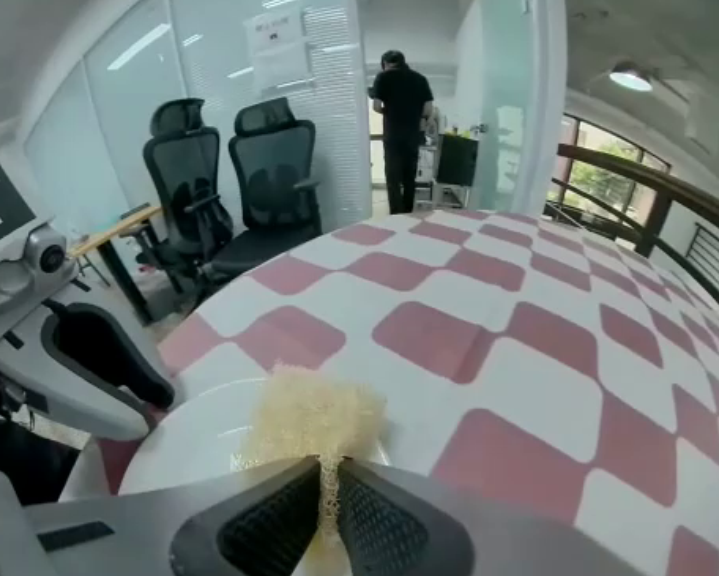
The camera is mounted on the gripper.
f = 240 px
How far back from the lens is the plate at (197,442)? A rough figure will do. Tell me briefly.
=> Approximately 0.10 meters.
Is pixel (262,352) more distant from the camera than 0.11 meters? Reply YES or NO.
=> YES
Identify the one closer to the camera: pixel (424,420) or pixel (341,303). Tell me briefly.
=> Pixel (424,420).
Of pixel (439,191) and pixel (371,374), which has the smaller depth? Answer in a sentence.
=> Pixel (371,374) is nearer the lens.
